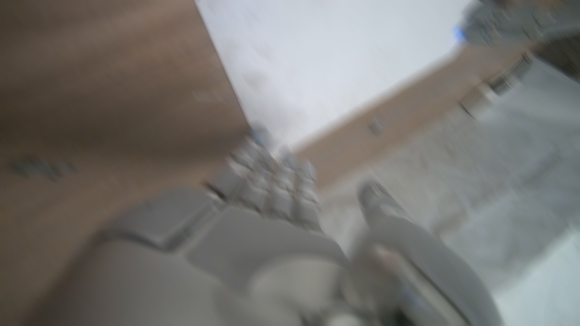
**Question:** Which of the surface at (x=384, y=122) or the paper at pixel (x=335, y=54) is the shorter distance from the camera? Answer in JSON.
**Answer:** {"value": "paper at pixel (x=335, y=54)"}

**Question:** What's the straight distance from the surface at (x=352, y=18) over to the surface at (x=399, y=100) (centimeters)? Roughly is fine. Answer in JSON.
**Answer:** {"value_cm": 22}

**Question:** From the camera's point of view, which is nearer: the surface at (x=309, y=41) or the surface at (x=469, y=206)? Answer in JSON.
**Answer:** {"value": "surface at (x=309, y=41)"}

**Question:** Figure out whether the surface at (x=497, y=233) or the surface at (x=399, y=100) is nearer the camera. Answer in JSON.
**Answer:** {"value": "surface at (x=399, y=100)"}

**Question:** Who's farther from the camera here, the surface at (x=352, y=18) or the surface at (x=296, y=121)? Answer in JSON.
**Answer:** {"value": "surface at (x=296, y=121)"}

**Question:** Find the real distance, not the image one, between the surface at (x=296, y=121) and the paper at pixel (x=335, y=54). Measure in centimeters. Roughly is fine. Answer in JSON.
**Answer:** {"value_cm": 7}

